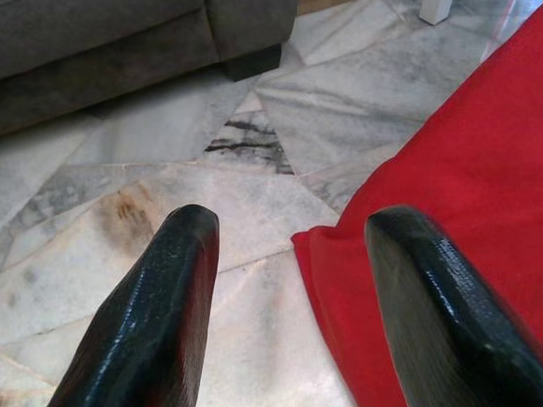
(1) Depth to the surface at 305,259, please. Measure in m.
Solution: 0.622 m
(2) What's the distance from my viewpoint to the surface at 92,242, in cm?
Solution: 70.6 cm
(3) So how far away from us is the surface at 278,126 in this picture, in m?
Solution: 0.790 m
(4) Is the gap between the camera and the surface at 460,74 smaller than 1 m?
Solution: Yep
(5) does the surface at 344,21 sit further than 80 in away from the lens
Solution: Nope
